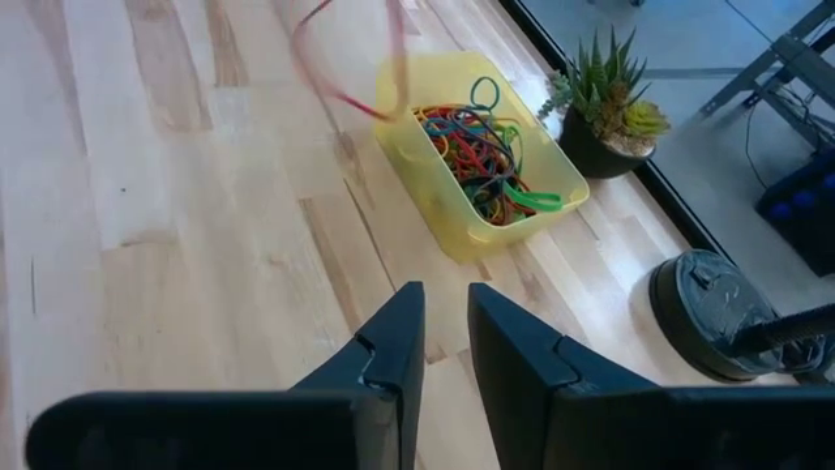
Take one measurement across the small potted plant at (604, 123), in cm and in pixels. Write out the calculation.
True size ≈ 13.1 cm
Endpoints: (579, 52), (622, 173)
Size in pixels = √((622 − 579)² + (173 − 52)²) = 128 px
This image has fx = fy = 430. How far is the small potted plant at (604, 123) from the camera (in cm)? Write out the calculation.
Depth = focal length × true size / size in pixels = 430 × 13.1 / 128 = 44.0 cm
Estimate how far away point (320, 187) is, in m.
0.349
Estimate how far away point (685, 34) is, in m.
3.331
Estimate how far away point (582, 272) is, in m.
0.399
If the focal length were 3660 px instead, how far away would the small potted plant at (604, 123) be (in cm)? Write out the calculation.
Depth = focal length × true size / size in pixels = 3660 × 13.1 / 128 = 374.6 cm
